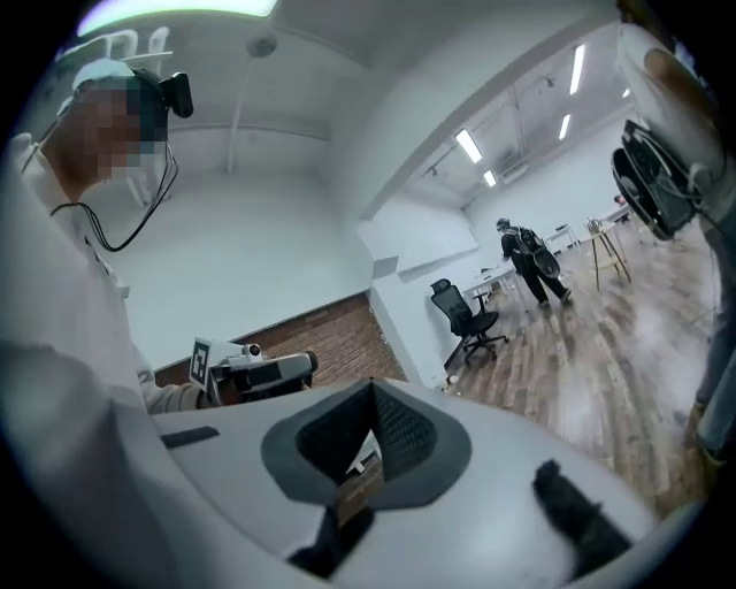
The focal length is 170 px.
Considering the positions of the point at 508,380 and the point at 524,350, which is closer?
the point at 508,380

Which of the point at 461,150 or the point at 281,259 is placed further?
the point at 461,150

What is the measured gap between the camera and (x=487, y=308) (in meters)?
3.67

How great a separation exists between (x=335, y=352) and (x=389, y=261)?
104.7 centimetres

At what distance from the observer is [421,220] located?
3106 millimetres

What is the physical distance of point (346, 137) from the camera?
1.45m

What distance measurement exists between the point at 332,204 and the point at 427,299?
1.82 metres

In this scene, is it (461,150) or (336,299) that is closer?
(336,299)

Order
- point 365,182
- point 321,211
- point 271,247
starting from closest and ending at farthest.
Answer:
point 271,247, point 365,182, point 321,211

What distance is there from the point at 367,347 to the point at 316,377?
563mm

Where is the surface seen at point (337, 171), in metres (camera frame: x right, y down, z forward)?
(-0.390, -1.373, 1.713)

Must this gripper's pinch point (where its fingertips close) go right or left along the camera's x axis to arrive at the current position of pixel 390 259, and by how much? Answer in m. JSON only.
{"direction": "right", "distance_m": 0.202}

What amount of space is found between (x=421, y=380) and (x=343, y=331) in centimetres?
94.6

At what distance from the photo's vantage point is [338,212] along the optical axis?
74.24 inches

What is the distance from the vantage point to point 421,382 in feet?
5.39

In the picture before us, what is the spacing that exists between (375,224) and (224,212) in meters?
1.48

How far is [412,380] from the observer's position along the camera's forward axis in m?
1.73

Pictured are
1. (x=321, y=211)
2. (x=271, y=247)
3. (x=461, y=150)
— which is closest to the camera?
(x=271, y=247)

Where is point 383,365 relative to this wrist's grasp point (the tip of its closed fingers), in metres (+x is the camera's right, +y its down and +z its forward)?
(0.124, 0.678, 1.569)

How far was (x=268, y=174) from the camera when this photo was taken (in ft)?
4.97

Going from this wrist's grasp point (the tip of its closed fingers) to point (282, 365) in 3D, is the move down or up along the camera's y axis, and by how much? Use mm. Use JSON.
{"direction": "down", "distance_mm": 24}

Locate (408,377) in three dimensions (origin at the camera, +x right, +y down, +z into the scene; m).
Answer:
(0.401, 0.923, 1.755)

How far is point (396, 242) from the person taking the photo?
2317 millimetres

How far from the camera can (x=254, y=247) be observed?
3.984 ft

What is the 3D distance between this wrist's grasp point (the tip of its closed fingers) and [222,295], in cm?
133.4

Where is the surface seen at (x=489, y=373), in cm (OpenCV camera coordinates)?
(128.2, 87.7, 158.5)

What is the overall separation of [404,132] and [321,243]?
122.2cm
